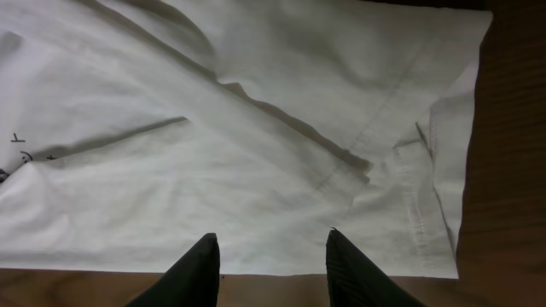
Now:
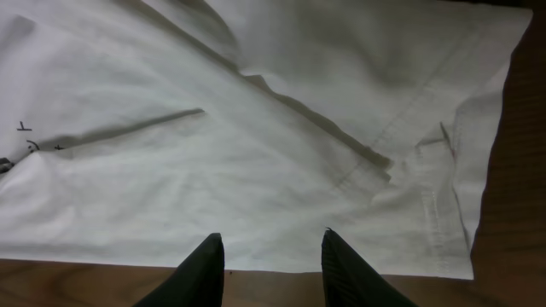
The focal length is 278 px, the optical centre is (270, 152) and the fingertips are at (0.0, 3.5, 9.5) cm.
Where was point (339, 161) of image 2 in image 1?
[319, 165]
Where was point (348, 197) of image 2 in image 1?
[329, 200]
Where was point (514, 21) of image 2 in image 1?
[475, 24]
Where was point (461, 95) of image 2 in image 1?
[431, 96]
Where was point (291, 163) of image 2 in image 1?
[273, 167]
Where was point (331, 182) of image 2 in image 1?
[311, 185]
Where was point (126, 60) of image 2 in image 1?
[111, 72]
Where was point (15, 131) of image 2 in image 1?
[9, 143]
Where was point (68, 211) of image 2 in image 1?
[62, 220]
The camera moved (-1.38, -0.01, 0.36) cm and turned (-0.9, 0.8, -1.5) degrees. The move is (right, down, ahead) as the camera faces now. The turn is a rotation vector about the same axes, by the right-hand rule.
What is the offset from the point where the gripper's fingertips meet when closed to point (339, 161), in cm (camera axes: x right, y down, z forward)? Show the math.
Match in image 1: (319, 165)
Lens distortion: small
Without the rotation = (319, 165) rotated by (0.9, -0.8, 1.5) degrees = (315, 162)
Shift in x = 315 - 339 = -24 px
Pixels from centre = 315 - 270 = 45 px
Depth = (focal length · move right - pixels from centre · move ahead) / shift = (278 · (-1.38) - 45 · 0.36) / (-24) = (-383.64 - 16.2) / (-24) = -399.84 / (-24) = 16.7 cm
Right of the camera = (x - centre x) · depth / focal length = (339 - 270) · 16.7 / 278 = 4.1 cm
Down from the camera = (y - centre y) · depth / focal length = (161 - 152) · 16.7 / 278 = 0.5 cm
Offset = (right, down, depth) - fingertips = (4.1, 0.5, 16.7) - (0.0, 3.5, 9.5) = (4.1, -3.0, 7.2) cm
Would closing now pinch that exact spot? no
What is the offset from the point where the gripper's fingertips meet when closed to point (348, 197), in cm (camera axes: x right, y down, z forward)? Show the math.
Match in image 1: (329, 200)
Lens distortion: small
Without the rotation = (329, 200) rotated by (0.9, -0.8, 1.5) degrees = (324, 197)
Shift in x = 324 - 348 = -24 px
Pixels from centre = 324 - 270 = 54 px
Depth = (focal length · move right - pixels from centre · move ahead) / shift = (278 · (-1.38) - 54 · 0.36) / (-24) = (-383.64 - 19.44) / (-24) = -403.08 / (-24) = 16.8 cm
Right of the camera = (x - centre x) · depth / focal length = (348 - 270) · 16.8 / 278 = 4.7 cm
Down from the camera = (y - centre y) · depth / focal length = (197 - 152) · 16.8 / 278 = 2.7 cm
Offset = (right, down, depth) - fingertips = (4.7, 2.7, 16.8) - (0.0, 3.5, 9.5) = (4.7, -0.8, 7.3) cm
Would closing now pinch that exact spot? no
